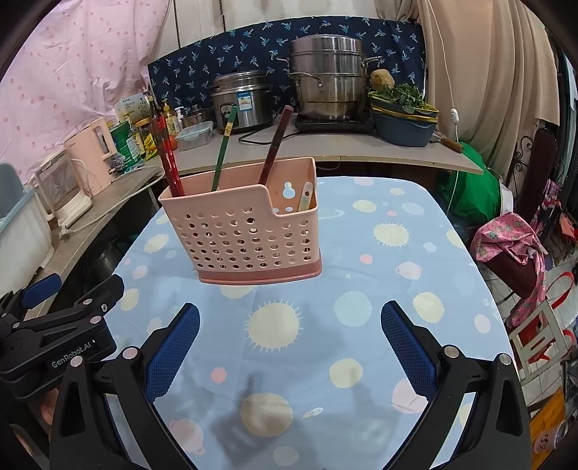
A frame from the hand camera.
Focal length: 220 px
The image puts the spot at [153, 312] at a depth of 28 cm.
The z-distance from the camera to the spot at [239, 209] is 23 cm.
In camera coordinates, the spot at [229, 407] has a depth of 18 cm.
The range from the camera to the spot at [232, 257] is 28 cm.
The distance from the camera to the spot at [323, 330] comes out to 24 cm.
From the lens, the spot at [329, 146] is about 61 cm away.
Relative to the camera, the spot at [154, 342] sits at a depth of 7 cm.
